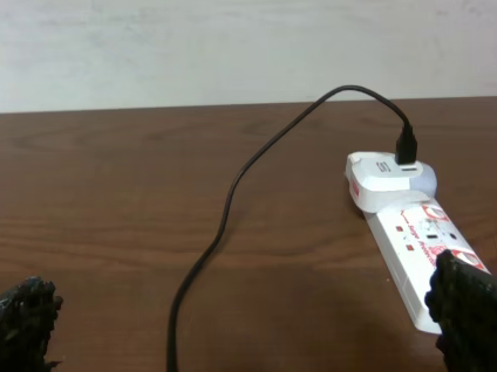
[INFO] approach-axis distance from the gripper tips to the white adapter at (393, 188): 214 millimetres
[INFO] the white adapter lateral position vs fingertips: right 140 millimetres
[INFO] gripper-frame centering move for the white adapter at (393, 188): right 140 millimetres, down 84 millimetres
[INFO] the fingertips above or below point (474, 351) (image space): above
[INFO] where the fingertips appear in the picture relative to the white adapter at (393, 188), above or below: below
